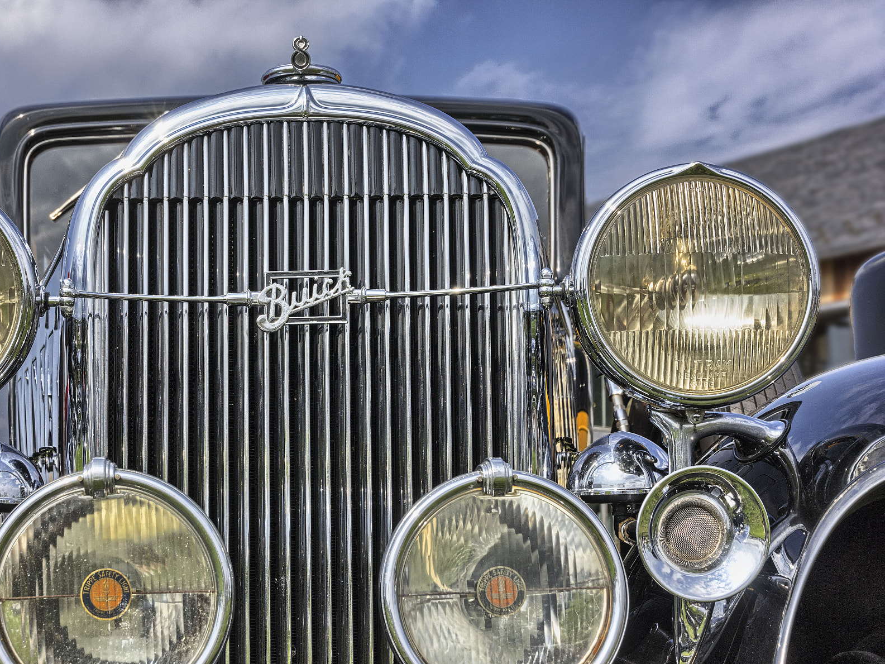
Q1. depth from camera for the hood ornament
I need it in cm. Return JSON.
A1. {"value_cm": 173}

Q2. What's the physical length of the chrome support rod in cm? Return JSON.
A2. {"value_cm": 58}

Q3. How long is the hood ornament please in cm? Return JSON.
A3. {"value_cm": 10}

